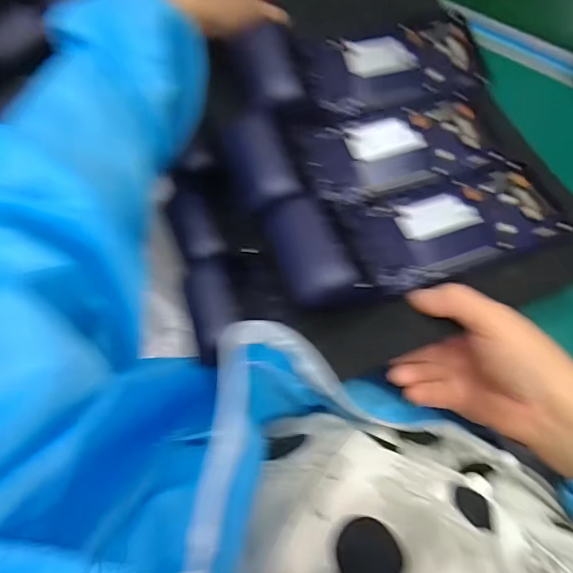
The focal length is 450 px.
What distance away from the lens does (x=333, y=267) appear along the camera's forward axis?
11.27 inches

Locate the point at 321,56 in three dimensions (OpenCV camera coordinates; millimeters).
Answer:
(31, -204, 400)

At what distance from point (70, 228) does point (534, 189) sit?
341 mm

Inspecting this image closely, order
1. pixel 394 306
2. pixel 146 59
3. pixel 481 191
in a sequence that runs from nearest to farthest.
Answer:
1. pixel 146 59
2. pixel 394 306
3. pixel 481 191

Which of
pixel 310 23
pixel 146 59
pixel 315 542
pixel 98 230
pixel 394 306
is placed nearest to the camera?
pixel 315 542

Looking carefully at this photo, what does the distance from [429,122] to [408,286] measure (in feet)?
0.532

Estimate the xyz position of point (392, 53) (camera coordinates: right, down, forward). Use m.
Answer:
(0.097, -0.212, 0.410)

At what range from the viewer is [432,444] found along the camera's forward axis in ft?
1.035

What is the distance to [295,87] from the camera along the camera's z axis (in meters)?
0.354

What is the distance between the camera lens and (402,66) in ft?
1.348

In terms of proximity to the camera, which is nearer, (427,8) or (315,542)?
(315,542)

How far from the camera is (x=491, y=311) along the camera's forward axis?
0.961ft

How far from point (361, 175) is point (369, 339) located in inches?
5.44

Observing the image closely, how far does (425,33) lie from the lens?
0.417 m

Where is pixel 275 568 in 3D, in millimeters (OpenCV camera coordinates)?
(-4, 112, 179)

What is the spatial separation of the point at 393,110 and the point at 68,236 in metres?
0.290

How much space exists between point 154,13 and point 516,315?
29.9 centimetres

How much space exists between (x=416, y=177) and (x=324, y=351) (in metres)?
0.166

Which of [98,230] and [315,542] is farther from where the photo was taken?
[98,230]

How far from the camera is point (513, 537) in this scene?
214 millimetres

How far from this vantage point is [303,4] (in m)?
0.422

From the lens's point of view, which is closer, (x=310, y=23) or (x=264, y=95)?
(x=264, y=95)

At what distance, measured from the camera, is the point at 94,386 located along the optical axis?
0.655 ft
